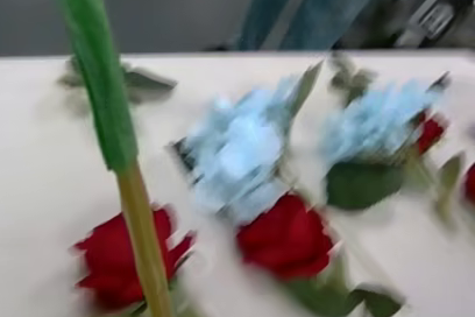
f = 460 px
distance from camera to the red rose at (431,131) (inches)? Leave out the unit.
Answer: 24.0
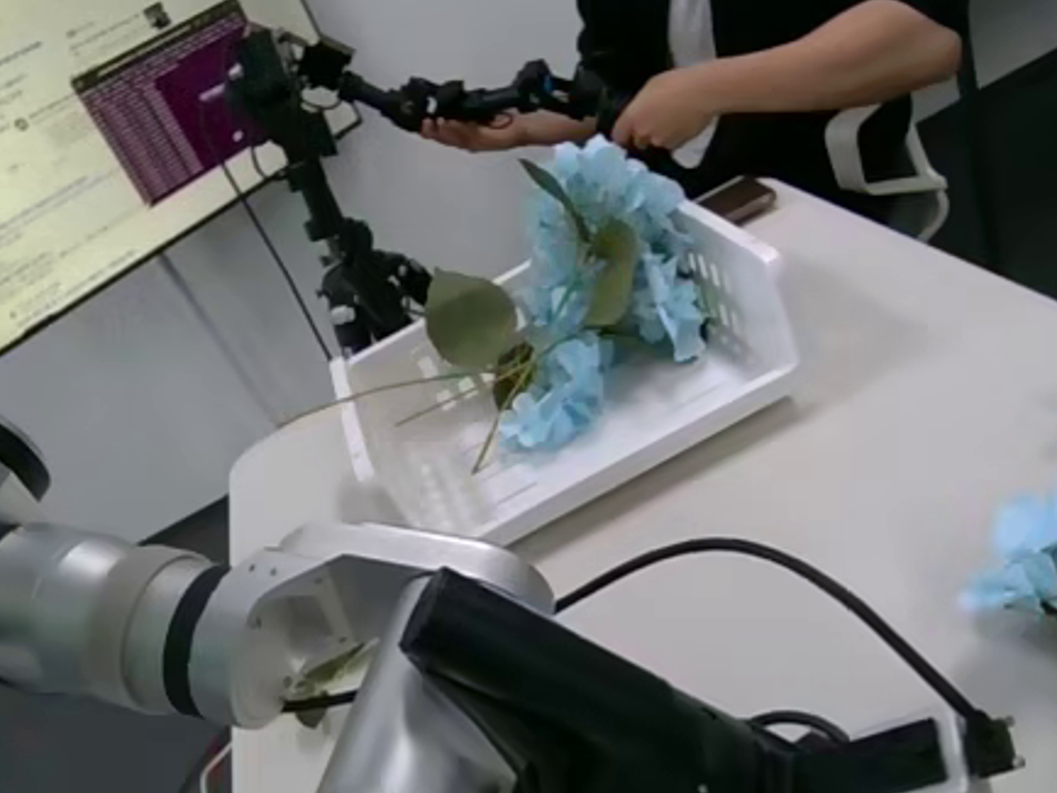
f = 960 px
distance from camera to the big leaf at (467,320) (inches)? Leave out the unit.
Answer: 36.6
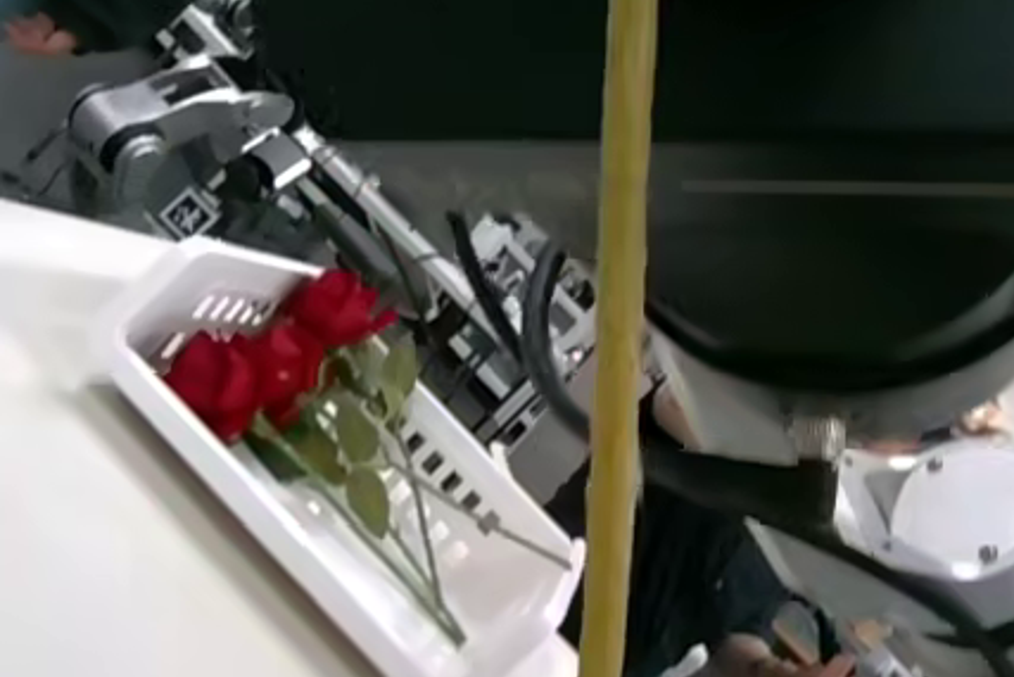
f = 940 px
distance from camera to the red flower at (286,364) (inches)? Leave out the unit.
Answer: 27.8
